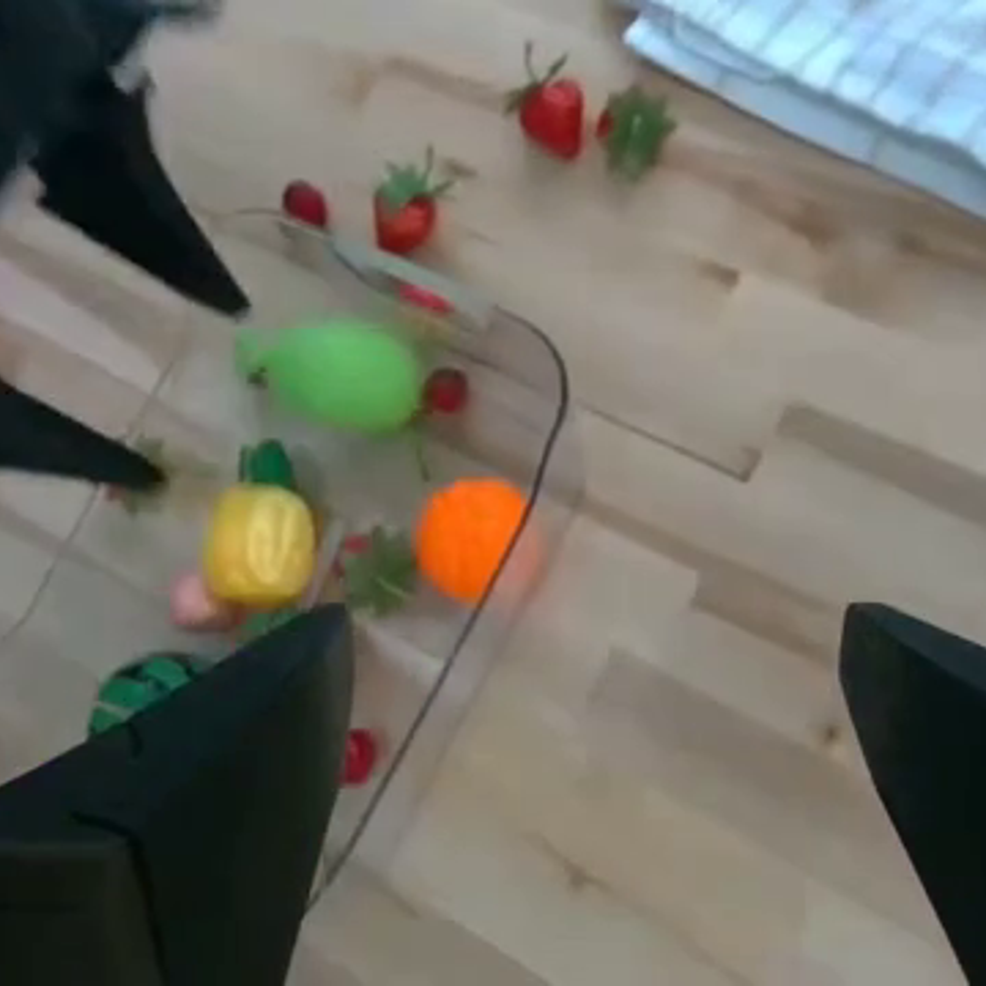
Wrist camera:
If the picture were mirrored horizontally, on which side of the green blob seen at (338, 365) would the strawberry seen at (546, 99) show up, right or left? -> left
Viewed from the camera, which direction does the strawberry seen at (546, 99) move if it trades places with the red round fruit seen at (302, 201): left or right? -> left
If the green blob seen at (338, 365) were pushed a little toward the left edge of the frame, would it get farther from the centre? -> yes
